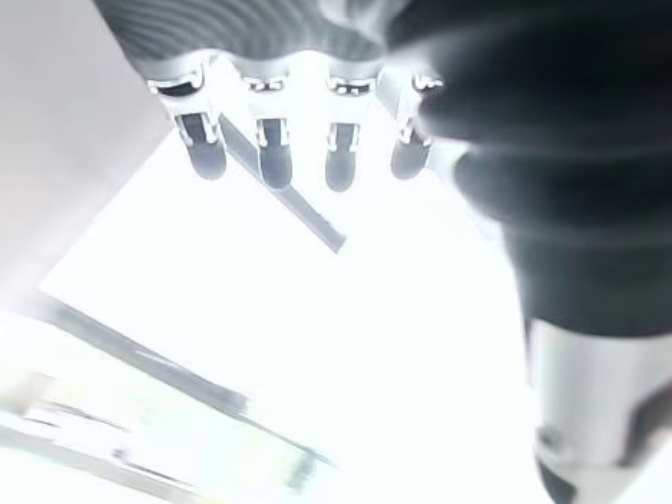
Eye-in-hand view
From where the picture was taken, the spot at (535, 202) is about 6.3 centimeters away.
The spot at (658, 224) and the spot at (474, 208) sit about 2.6 centimeters from each other.
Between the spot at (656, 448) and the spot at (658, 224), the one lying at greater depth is the spot at (656, 448).
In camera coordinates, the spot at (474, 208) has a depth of 7.3 centimeters.
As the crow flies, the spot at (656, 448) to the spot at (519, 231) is 5.5 centimeters.
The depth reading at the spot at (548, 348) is 7.3 centimeters.
